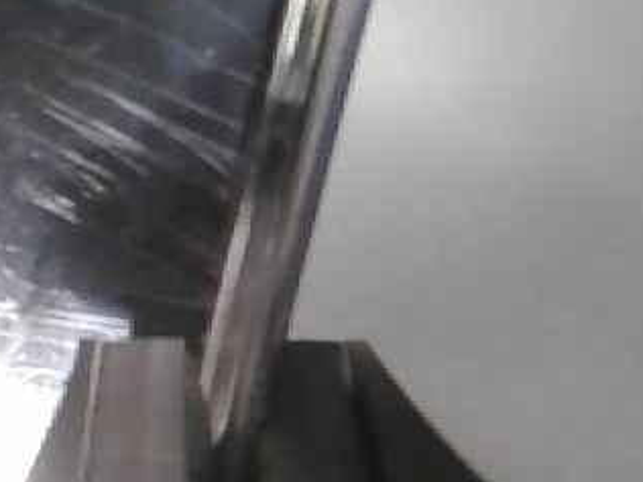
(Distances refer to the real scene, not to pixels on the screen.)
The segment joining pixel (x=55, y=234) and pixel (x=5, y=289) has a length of 0.4 inches.
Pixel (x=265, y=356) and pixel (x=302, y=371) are 0.2 inches apart.
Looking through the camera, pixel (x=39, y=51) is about 5.6 inches away.
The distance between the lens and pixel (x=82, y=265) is 5.7 inches.
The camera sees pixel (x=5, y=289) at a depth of 5.8 inches.
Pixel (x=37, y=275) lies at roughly 5.8 inches from the camera.
